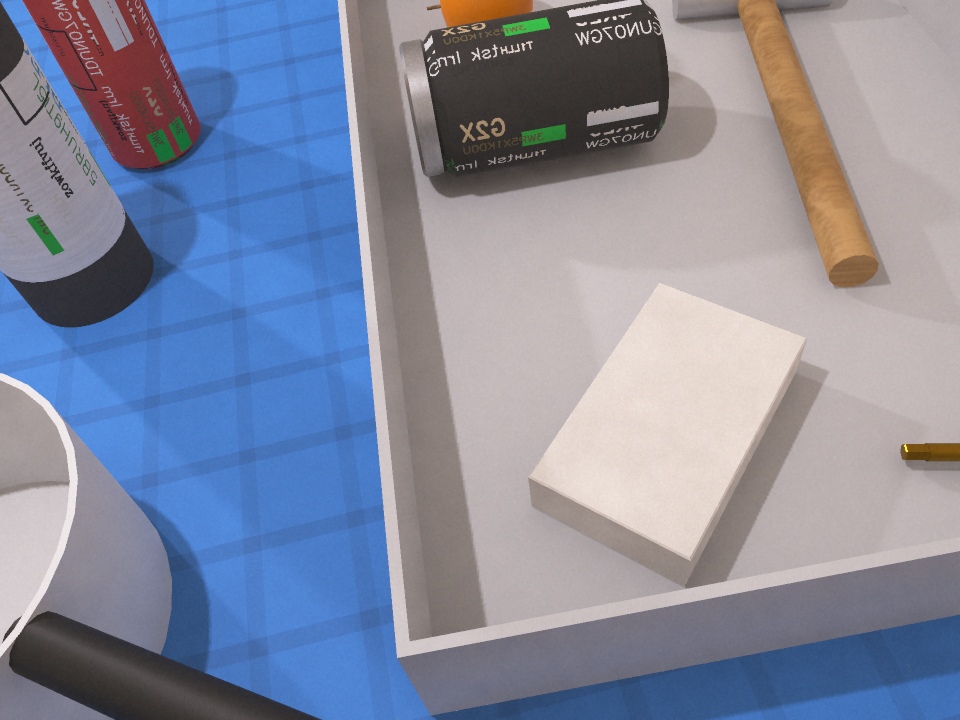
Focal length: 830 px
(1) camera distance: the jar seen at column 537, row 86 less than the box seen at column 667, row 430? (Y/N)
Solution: N
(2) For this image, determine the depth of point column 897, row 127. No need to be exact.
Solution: 20 inches
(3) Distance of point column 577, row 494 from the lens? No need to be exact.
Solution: 14 inches
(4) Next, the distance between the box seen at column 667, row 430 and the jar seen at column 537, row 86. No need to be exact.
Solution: 9 inches
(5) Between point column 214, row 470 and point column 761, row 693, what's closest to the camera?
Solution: Point column 761, row 693
